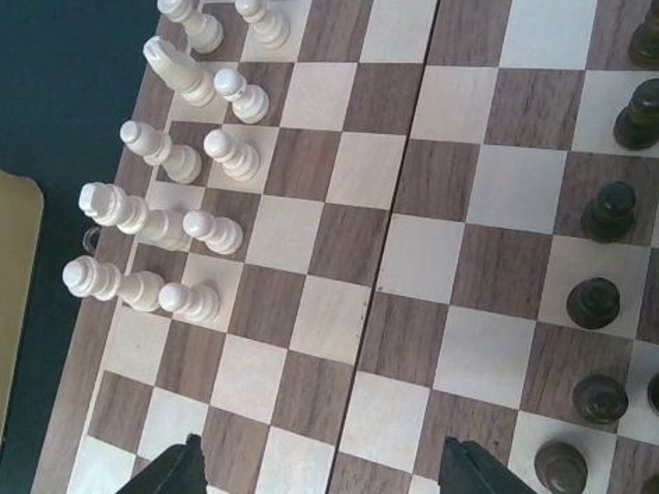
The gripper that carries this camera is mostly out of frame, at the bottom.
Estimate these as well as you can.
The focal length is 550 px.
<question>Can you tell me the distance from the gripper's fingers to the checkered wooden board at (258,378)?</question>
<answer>12.7 centimetres</answer>
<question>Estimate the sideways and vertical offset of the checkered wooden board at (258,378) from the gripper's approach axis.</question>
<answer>left: 2.4 centimetres; down: 6.0 centimetres</answer>
